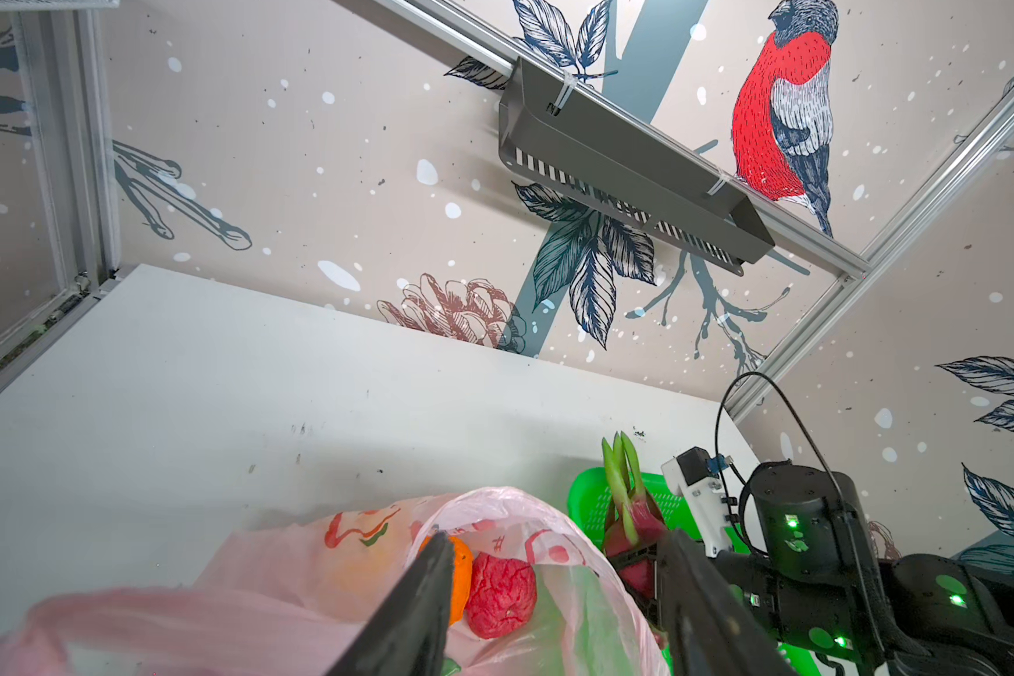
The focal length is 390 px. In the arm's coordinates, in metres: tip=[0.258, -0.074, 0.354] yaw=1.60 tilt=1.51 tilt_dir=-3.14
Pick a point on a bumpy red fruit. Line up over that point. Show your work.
Bumpy red fruit: at (502, 597)
Where the gripper would land: below the image
Error right in the image ≈ 0.086 m
Error up in the image ≈ 0.136 m
Image right, in the arm's axes = (cos(yaw), sin(yaw)) = (cos(1.60), sin(1.60)) = (-0.029, 1.000)
Image up, in the arm's axes = (-sin(yaw), cos(yaw)) = (-1.000, -0.029)
Move = error right × image right + error up × image up = 0.086 × (-0.029, 1.000) + 0.136 × (-1.000, -0.029) = (-0.138, 0.082) m
Goal = tip + move = (0.258, -0.074) + (-0.138, 0.082) = (0.120, 0.008) m
Length of the move = √((-0.138)² + 0.082²) = 0.161 m
Lined up before the move (within 0.02 m)? 0.161 ≥ 0.02, so no
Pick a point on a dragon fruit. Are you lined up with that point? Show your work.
Dragon fruit: at (634, 521)
Where the gripper would land: below the image
Error right in the image ≈ 0.199 m
Error up in the image ≈ 0.199 m
Image right, in the arm's axes = (cos(yaw), sin(yaw)) = (cos(1.60), sin(1.60)) = (-0.029, 1.000)
Image up, in the arm's axes = (-sin(yaw), cos(yaw)) = (-1.000, -0.029)
Move = error right × image right + error up × image up = 0.199 × (-0.029, 1.000) + 0.199 × (-1.000, -0.029) = (-0.205, 0.193) m
Goal = tip + move = (0.258, -0.074) + (-0.205, 0.193) = (0.053, 0.119) m
Length of the move = √((-0.205)² + 0.193²) = 0.282 m
Lined up (within 0.02 m)? 0.282 ≥ 0.02, so no
